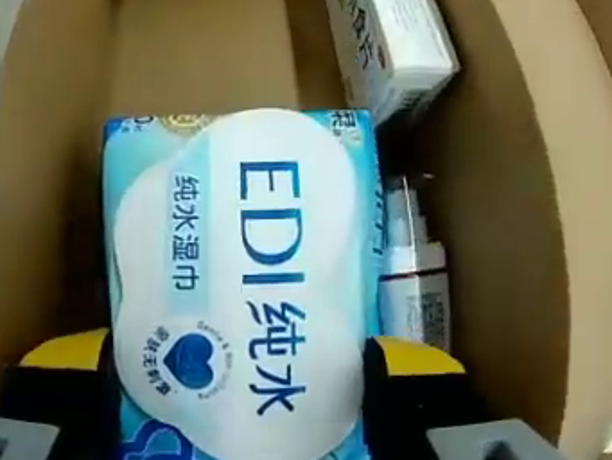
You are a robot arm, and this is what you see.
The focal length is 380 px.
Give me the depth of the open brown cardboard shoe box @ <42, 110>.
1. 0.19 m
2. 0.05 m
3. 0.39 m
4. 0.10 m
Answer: 4
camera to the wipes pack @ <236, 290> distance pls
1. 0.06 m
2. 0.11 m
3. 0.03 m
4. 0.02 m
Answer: 2
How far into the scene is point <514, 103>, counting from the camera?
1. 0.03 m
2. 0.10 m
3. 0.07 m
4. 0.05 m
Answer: 2
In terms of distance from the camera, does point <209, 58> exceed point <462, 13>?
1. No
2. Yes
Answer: 2
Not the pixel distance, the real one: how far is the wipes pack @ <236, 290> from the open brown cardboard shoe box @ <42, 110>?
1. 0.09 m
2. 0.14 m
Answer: 1
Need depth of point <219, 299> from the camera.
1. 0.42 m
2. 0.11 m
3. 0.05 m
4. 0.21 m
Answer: 2
